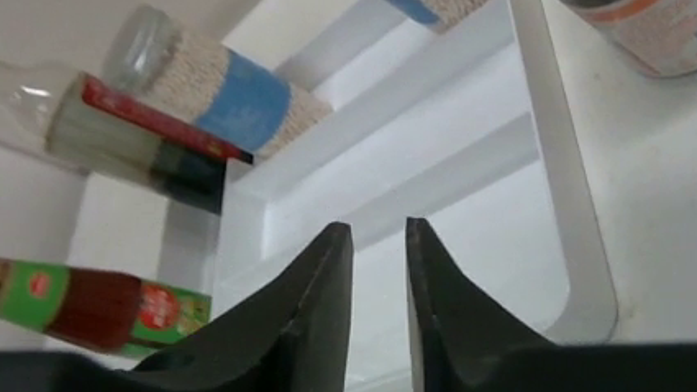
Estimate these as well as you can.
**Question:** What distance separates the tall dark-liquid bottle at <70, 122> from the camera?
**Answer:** around 43.6 cm

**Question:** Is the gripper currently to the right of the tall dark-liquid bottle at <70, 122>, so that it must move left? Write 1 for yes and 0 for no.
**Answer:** 1

